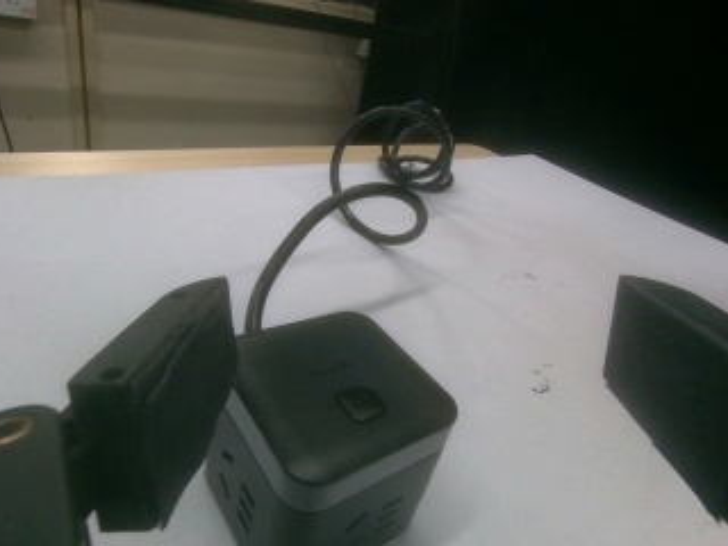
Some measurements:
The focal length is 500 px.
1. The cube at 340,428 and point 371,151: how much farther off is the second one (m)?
0.472 metres
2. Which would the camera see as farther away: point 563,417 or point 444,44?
Point 444,44
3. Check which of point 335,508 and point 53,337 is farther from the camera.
Point 53,337
